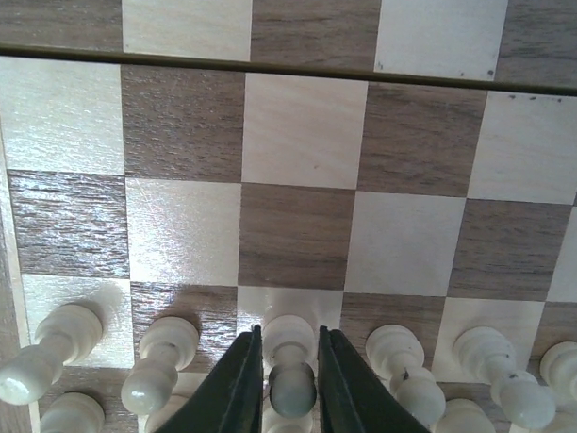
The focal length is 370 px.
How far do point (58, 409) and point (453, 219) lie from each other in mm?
127

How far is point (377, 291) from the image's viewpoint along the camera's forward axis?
0.352 feet

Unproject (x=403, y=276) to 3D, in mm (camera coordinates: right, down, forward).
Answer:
(33, 17, 107)

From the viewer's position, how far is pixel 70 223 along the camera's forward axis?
98mm

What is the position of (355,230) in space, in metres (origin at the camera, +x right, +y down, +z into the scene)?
(0.019, 0.004, 0.102)

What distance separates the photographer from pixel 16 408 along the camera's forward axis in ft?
0.369

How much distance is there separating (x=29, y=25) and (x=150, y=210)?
0.052 meters

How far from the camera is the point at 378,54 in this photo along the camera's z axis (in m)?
0.091

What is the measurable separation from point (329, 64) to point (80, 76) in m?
0.061

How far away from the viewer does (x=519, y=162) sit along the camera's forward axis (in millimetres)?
99

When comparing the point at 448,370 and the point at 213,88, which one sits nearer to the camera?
the point at 213,88

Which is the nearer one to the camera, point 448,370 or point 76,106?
point 76,106

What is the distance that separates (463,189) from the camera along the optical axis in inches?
3.96

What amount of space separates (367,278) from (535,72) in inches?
2.69

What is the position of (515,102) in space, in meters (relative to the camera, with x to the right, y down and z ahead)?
(0.058, -0.029, 0.095)

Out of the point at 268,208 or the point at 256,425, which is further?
the point at 268,208

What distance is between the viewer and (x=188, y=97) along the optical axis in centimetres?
9.2

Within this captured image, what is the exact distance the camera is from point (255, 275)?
0.104m

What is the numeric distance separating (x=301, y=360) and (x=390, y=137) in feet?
0.198

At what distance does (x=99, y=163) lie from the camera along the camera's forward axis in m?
0.095

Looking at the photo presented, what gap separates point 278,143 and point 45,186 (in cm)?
6.3
